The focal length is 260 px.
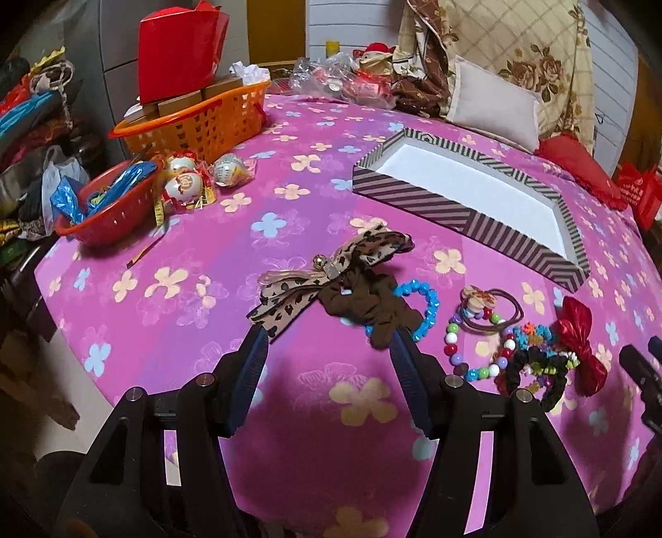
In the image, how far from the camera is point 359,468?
0.122 metres

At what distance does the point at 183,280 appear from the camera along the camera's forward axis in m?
0.219

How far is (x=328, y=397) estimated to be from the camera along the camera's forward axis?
15.5cm

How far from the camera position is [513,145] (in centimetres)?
68.2

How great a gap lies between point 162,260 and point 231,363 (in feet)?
0.695

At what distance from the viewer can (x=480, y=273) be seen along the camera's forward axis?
0.747ft

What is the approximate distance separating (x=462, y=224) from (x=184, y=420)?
11.52 inches

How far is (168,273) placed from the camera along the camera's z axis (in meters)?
0.224

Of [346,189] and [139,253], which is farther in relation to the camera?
[346,189]

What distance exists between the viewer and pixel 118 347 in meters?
0.166

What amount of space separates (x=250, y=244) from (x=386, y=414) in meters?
0.199

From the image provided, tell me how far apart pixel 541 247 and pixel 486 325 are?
0.121 meters

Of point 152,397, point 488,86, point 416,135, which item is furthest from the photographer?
point 488,86

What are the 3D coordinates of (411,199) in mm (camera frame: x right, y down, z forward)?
(96, -82, 273)

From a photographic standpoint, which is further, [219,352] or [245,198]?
[245,198]

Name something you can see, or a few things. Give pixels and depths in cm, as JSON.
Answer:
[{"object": "pink flower-printed bedsheet", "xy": [207, 232], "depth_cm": 26.5}, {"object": "small gold bell", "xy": [319, 261], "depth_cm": 20.6}, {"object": "wooden charm", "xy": [492, 303], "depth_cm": 18.9}]

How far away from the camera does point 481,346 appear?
17.6 centimetres

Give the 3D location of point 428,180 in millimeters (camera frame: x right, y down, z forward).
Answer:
(149, -134, 340)
